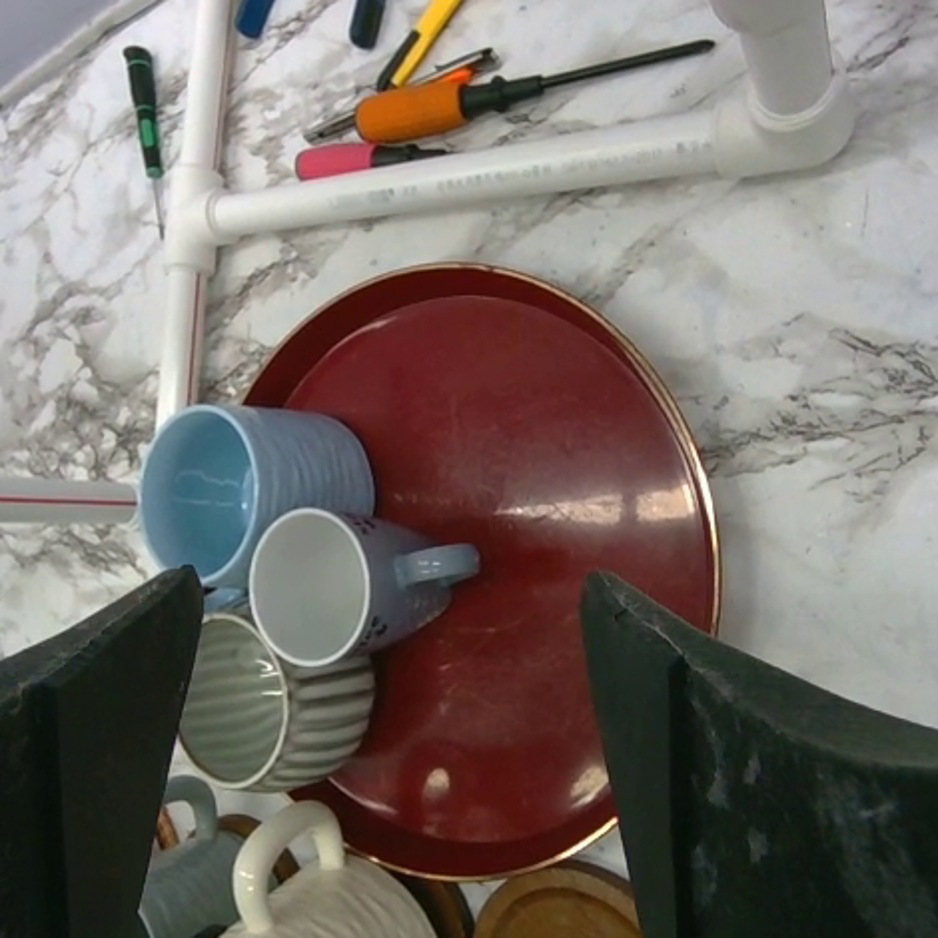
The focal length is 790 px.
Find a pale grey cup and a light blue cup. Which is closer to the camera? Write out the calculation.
Pale grey cup: pixel (288, 743), depth ≈ 36.1 cm
Light blue cup: pixel (226, 468), depth ≈ 45.4 cm
Compare the depths: 36.1 < 45.4
Closer to the camera: pale grey cup
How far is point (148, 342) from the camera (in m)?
0.558
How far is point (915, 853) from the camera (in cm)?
5.3
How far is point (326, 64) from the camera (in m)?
0.479
